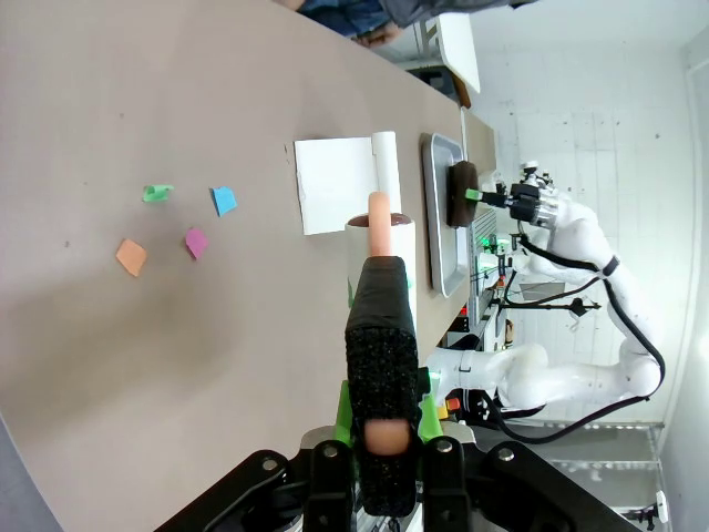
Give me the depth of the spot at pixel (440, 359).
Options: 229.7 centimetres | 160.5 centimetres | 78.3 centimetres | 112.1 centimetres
112.1 centimetres
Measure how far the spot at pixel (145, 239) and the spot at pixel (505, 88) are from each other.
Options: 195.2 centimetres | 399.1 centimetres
399.1 centimetres
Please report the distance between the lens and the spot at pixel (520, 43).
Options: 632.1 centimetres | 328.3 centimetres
328.3 centimetres
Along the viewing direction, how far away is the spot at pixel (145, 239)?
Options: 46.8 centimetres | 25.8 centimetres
25.8 centimetres
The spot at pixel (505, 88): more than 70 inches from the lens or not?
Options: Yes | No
Yes
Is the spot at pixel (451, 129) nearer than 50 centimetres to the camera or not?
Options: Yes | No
No
